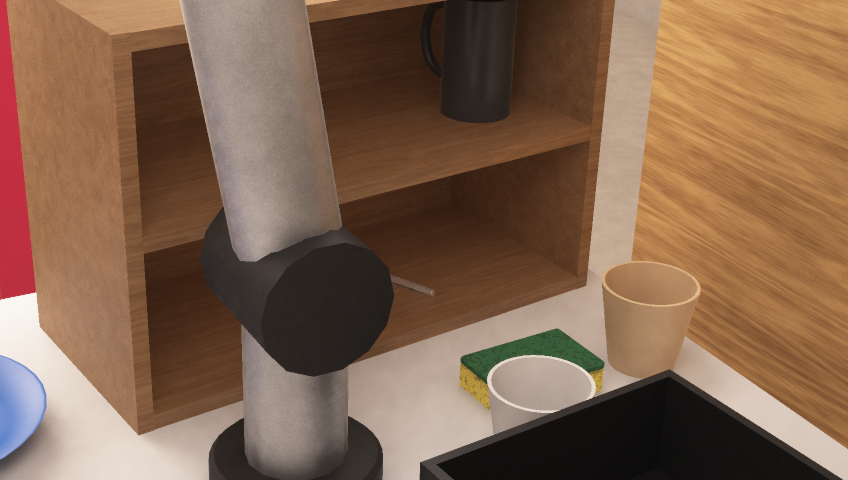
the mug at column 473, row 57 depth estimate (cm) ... 117.9
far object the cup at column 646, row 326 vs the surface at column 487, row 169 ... surface at column 487, row 169
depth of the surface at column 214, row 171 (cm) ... 108.3
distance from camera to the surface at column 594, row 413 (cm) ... 94.6
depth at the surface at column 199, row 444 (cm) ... 102.6
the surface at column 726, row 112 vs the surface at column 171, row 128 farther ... surface at column 726, row 112
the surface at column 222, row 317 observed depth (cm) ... 117.9
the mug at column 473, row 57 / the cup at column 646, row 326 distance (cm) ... 28.3
